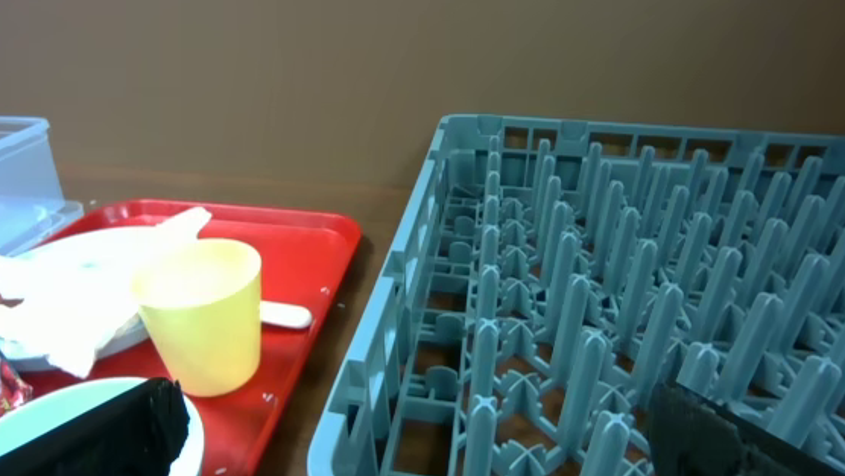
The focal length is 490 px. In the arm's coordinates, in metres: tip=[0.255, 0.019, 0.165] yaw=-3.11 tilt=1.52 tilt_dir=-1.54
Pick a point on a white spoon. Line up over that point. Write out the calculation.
White spoon: pixel (284, 314)
Spot straight below the gripper: below the image
Error right in the image ≈ -0.097 m
Error up in the image ≈ 0.237 m
Image right, in the arm's axes = (cos(yaw), sin(yaw)) = (cos(-3.11), sin(-3.11)) = (-1.000, -0.032)
Image up, in the arm's axes = (-sin(yaw), cos(yaw)) = (0.032, -1.000)
Move = error right · image right + error up · image up = -0.097 · (-1.000, -0.032) + 0.237 · (0.032, -1.000) = (0.105, -0.234) m
Goal = tip + move = (0.255, 0.019) + (0.105, -0.234) = (0.360, -0.215) m
Distance to move = √(0.105² + (-0.234)²) = 0.256 m
Lined up before the move (within 0.02 m)? 0.256 ≥ 0.02, so no
